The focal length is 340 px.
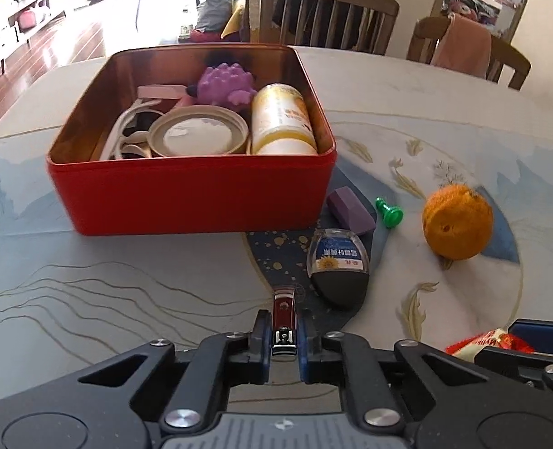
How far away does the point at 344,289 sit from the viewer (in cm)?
19.5

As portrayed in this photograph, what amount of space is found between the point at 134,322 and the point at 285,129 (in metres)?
0.15

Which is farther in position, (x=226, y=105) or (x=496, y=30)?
(x=496, y=30)

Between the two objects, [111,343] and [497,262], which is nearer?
[111,343]

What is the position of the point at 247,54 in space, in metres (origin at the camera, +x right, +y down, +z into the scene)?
(-0.029, -0.168, 0.303)

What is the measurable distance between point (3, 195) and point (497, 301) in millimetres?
416

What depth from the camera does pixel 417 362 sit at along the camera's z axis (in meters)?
0.08

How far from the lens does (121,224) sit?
0.21m

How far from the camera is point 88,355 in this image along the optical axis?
16.1cm

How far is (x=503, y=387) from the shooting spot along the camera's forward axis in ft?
0.19

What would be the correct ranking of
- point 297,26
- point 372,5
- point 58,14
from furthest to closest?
1. point 58,14
2. point 297,26
3. point 372,5

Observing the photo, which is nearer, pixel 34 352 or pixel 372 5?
pixel 34 352

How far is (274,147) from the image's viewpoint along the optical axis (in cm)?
21.1

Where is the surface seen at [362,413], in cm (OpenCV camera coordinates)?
(1.7, 3.7, 5.8)

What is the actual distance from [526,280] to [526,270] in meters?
0.01

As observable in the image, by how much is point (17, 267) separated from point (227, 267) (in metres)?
0.15

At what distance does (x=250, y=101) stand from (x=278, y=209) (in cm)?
11.2

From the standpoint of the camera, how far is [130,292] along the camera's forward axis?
191 mm

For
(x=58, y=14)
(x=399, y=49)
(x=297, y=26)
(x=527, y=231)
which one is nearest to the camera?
(x=527, y=231)

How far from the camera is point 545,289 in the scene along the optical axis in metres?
0.22

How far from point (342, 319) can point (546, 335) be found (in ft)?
0.42

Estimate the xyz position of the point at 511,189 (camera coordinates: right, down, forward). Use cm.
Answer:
(25.4, -4.0, 30.3)

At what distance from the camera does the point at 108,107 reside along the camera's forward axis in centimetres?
27.6
